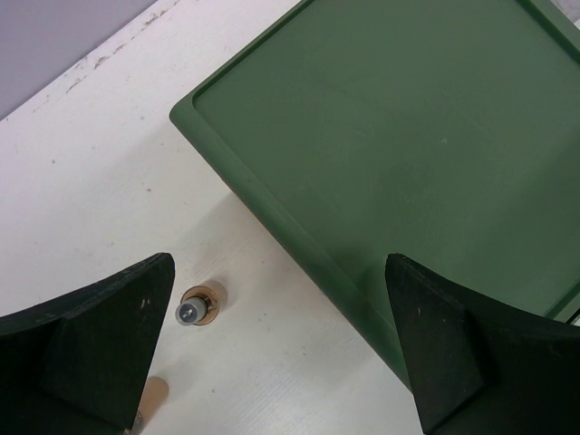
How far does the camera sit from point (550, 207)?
0.169 m

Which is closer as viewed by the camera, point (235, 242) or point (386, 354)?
point (386, 354)

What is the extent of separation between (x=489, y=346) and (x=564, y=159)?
14.7 cm

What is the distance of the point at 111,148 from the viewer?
1.262ft

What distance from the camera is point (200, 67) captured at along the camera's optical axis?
39.5 cm

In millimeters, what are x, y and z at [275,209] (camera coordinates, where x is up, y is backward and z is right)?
(6, -162, -8)

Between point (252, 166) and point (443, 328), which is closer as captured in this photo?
point (443, 328)

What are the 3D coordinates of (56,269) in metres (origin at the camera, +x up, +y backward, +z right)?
(-0.050, -0.372, -0.250)

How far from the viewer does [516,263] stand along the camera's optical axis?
0.167 meters

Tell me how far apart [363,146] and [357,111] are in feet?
0.058

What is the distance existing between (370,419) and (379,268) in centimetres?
27.8

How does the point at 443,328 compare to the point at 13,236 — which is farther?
the point at 13,236

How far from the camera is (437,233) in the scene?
16.6 centimetres

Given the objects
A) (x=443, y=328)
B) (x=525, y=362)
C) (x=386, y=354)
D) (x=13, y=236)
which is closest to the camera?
(x=525, y=362)

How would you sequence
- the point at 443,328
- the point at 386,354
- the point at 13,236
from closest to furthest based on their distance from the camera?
1. the point at 443,328
2. the point at 386,354
3. the point at 13,236

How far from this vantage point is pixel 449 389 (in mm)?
91

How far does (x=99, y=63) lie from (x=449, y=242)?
41.3 cm

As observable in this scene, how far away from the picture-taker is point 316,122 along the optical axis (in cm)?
16.8

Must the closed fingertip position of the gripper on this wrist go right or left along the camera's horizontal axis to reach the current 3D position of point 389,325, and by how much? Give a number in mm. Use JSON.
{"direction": "right", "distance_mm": 50}

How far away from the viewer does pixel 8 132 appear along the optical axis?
38.3 centimetres

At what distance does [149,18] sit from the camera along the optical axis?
0.398m

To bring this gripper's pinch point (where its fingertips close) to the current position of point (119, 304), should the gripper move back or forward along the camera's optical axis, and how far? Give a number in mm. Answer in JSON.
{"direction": "back", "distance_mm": 45}

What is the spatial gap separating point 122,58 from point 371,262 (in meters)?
0.381

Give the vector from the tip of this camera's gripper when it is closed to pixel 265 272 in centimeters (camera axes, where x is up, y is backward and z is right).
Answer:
(-3.7, -22.8, -2.3)

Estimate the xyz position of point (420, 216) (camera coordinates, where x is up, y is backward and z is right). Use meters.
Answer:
(0.003, -0.166, 0.060)

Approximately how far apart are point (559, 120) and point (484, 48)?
52mm

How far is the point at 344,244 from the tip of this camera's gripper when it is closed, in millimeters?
34
